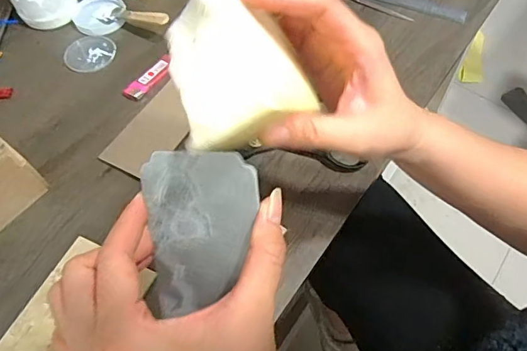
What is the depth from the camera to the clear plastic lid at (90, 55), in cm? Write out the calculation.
Opposite edges: (63, 54), (115, 54)
Real span parallel to the image plane ≈ 6.8 cm
Span in pixels = 115 - 63 = 52 px
Focal length ≈ 440 px
Distance from the camera = focal length × real span / span in pixels = 440 × 6.8 / 52 = 57.5 cm
